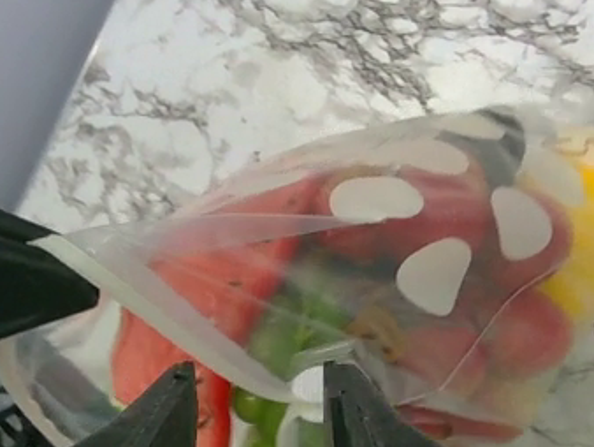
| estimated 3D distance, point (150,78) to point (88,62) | 107 millimetres |
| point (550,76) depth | 403 millimetres |
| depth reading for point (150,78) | 607 millimetres |
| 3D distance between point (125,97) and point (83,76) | 78 millimetres |
